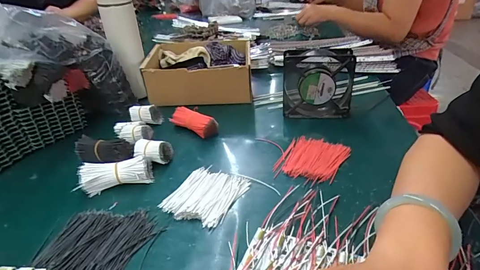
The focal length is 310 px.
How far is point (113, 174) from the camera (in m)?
0.417
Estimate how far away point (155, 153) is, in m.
0.461
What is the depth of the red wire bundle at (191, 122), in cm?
55.0
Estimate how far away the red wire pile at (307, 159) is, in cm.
46.5
